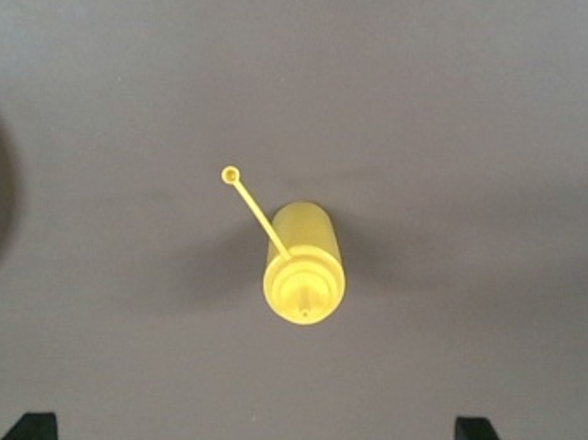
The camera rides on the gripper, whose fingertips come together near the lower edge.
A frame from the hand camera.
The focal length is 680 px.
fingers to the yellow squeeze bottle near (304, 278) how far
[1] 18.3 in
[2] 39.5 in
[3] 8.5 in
3
